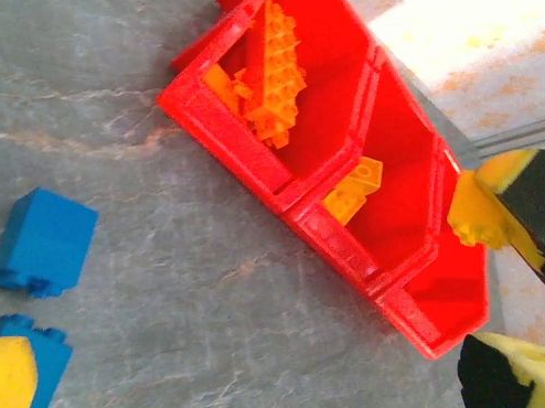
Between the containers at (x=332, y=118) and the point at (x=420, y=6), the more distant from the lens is the point at (x=420, y=6).
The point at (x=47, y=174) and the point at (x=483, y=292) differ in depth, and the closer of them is the point at (x=47, y=174).
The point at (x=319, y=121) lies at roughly 35 centimetres from the camera.
